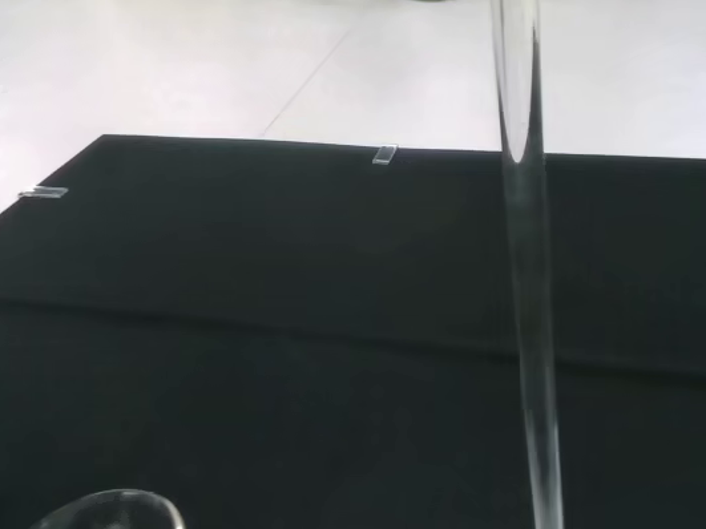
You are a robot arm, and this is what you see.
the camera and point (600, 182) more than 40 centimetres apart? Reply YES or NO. YES
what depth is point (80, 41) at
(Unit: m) about 3.691 metres
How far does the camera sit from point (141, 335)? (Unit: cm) about 61.3 centimetres
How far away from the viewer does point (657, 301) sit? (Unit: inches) about 23.8 inches
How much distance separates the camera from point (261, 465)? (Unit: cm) about 49.2 centimetres
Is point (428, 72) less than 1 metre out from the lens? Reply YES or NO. NO
